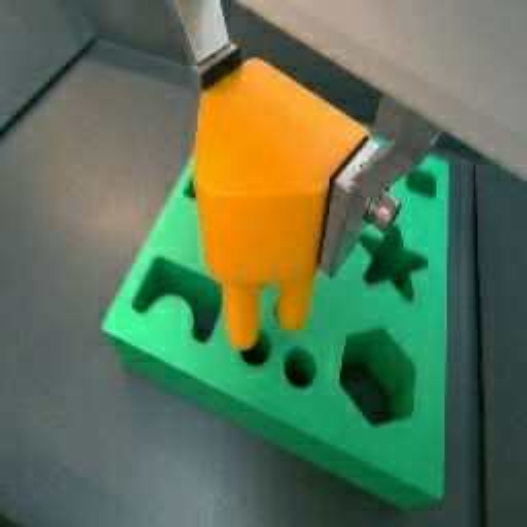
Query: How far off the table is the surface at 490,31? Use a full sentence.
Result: The surface at 490,31 is 225mm above the table.
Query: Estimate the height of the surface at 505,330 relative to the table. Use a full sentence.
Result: Relative to the table, the height of the surface at 505,330 is 21mm.
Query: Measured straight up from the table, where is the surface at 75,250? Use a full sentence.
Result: Measured up from the table, the surface at 75,250 is at 0mm.
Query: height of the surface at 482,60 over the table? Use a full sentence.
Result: Relative to the table, the height of the surface at 482,60 is 222mm.
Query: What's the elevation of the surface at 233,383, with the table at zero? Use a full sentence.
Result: Measured up from the table, the surface at 233,383 is at 49mm.
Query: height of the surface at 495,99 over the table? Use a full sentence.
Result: Relative to the table, the height of the surface at 495,99 is 218mm.
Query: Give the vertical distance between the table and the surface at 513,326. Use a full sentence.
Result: Measured up from the table, the surface at 513,326 is at 26mm.
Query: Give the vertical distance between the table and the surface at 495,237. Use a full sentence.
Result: The surface at 495,237 is 19mm above the table.
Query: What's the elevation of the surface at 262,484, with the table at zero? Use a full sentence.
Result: Measured up from the table, the surface at 262,484 is at 0mm.
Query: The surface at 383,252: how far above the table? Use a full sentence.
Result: Measured up from the table, the surface at 383,252 is at 22mm.
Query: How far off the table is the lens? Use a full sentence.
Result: The lens's height over the table is 252mm.
